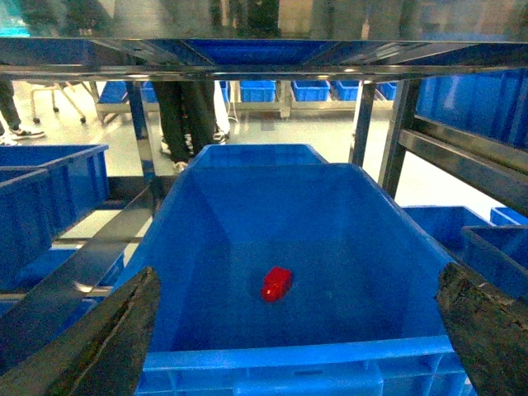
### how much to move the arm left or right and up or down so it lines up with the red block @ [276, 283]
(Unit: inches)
left: 0.0 inches and down: 11.9 inches

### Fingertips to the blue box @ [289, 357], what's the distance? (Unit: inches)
approx. 6.0 inches

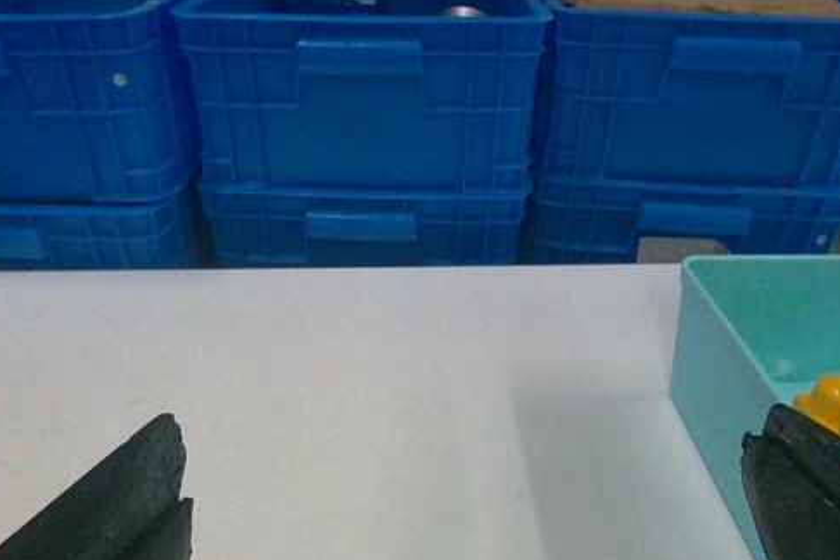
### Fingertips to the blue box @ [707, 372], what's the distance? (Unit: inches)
approx. 13.9 inches

